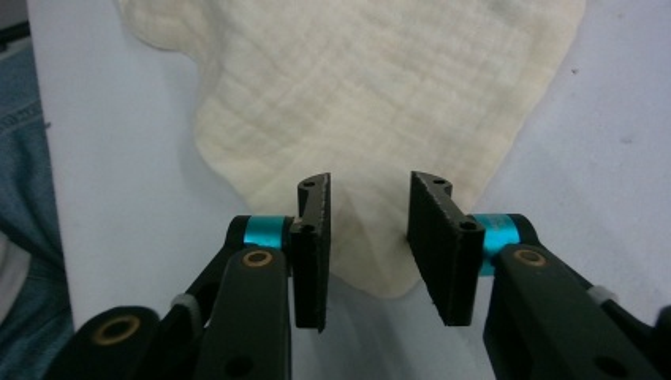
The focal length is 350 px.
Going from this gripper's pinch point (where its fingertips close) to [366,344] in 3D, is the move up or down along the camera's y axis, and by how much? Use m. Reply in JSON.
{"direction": "down", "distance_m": 0.038}

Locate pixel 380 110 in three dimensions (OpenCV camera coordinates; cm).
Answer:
(1.7, -3.0, 13.0)

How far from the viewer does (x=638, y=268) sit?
0.325 feet

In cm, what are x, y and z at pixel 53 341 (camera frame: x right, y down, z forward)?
(-18.1, 9.7, 22.0)

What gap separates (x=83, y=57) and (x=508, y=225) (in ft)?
0.631

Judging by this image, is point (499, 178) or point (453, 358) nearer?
point (453, 358)

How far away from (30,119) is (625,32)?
36.7 centimetres

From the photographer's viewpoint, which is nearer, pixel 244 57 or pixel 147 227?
pixel 147 227

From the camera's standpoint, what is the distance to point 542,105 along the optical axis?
124 mm

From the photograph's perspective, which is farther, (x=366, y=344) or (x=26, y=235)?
(x=26, y=235)

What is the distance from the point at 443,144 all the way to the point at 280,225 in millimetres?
71

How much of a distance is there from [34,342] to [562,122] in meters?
0.311

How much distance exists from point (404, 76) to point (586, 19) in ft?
0.257

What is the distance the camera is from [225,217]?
119 millimetres

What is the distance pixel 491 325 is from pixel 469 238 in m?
0.018

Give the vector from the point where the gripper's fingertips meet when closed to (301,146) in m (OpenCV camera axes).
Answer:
(-0.021, -0.022, 0.015)

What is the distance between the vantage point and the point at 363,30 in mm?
148

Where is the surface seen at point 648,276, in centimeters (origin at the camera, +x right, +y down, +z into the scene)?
(9.0, 2.5, 9.8)

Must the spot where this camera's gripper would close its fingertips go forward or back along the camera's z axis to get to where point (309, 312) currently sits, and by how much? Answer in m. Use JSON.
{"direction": "back", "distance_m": 0.041}

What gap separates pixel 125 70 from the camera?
0.154 meters

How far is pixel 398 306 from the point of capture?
10.1 cm

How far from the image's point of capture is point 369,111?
130 mm

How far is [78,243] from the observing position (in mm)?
122

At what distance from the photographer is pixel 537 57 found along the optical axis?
5.23 inches

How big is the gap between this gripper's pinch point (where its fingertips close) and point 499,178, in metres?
0.047

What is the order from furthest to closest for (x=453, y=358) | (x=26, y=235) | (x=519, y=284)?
(x=26, y=235)
(x=453, y=358)
(x=519, y=284)

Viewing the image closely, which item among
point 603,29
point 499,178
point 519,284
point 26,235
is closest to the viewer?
point 519,284
